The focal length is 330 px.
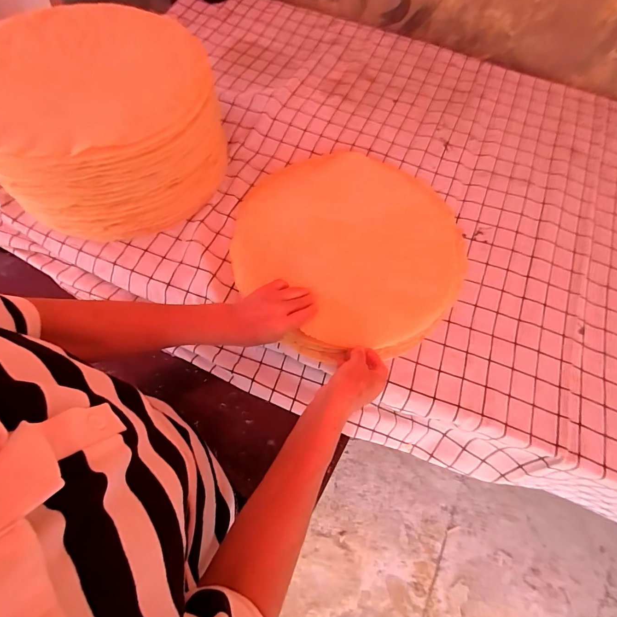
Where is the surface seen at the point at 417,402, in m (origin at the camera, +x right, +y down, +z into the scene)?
(0.156, 0.135, 0.482)

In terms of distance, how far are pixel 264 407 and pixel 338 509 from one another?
813 mm

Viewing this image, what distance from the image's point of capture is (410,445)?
1.843 ft

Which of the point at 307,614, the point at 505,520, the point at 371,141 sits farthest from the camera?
the point at 505,520

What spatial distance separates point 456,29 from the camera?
854 millimetres

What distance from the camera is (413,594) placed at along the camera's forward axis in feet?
3.401

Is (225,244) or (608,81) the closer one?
(225,244)

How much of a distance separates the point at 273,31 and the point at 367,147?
449mm

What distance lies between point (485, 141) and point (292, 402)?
638 mm

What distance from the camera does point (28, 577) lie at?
0.406 feet

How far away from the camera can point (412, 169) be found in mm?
644

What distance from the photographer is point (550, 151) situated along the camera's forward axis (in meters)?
0.674

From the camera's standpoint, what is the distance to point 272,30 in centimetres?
81.8

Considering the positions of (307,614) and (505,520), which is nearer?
(307,614)

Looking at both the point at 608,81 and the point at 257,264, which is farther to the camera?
the point at 608,81

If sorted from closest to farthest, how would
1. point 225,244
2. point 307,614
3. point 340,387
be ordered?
point 340,387 → point 225,244 → point 307,614

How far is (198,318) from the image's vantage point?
1.379 ft

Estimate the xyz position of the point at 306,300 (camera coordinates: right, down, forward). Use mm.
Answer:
(-3, -12, 491)

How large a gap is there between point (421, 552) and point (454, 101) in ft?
4.179

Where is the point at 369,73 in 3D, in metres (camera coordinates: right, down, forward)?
(0.136, -0.526, 0.749)

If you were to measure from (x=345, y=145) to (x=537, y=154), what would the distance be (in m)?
0.381

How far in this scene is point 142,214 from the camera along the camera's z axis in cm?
52.1

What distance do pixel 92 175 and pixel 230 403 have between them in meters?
0.370
